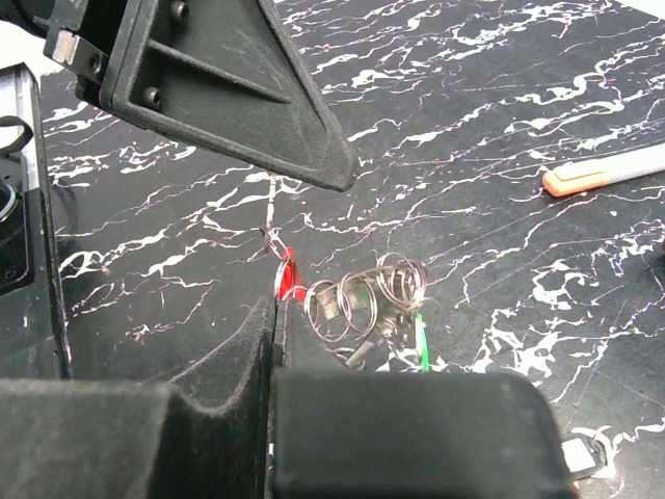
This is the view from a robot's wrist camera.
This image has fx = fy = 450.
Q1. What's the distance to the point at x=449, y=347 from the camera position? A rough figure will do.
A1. The depth of the point at x=449, y=347 is 12 inches.

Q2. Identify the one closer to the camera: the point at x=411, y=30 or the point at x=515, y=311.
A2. Between the point at x=411, y=30 and the point at x=515, y=311, the one closer to the camera is the point at x=515, y=311.

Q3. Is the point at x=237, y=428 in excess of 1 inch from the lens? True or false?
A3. true

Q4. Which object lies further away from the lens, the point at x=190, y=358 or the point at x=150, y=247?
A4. Of the point at x=190, y=358 and the point at x=150, y=247, the more remote from the camera is the point at x=150, y=247.

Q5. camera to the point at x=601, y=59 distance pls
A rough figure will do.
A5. The point at x=601, y=59 appears at a camera distance of 20 inches.

